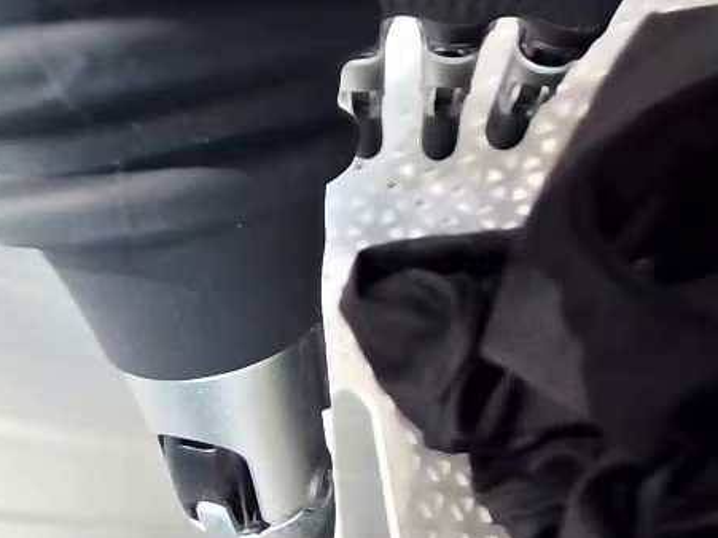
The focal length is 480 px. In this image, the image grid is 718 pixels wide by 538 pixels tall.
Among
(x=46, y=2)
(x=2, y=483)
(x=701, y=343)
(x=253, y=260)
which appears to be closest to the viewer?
(x=46, y=2)

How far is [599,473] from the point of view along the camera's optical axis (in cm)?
13.3

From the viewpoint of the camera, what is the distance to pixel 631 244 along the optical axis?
0.489 feet

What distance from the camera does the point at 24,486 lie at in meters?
0.227

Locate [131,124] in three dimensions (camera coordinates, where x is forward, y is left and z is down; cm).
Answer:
(4.8, 2.2, -1.4)

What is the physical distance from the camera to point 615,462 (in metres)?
0.130

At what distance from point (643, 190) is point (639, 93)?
37 millimetres

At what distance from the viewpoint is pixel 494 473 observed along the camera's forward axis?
0.162 metres

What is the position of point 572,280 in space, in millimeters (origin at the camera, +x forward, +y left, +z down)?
(149, -69, 4)

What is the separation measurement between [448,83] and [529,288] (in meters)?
0.072

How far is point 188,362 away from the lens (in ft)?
0.237

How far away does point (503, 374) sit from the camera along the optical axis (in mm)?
168

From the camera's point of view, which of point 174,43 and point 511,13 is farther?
point 511,13

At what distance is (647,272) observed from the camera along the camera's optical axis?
5.60 inches

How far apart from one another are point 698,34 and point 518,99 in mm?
73

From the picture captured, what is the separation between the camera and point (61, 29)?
0.131 ft

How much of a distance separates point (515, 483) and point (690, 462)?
0.052 meters

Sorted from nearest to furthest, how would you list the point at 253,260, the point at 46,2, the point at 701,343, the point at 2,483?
the point at 46,2
the point at 253,260
the point at 701,343
the point at 2,483

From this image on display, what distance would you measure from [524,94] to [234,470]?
12.7cm

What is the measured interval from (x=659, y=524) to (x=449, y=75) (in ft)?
0.447

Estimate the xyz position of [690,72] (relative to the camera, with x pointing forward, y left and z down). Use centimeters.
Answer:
(15.7, -11.4, -6.8)

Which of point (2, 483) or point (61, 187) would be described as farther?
point (2, 483)

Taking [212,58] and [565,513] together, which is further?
[565,513]
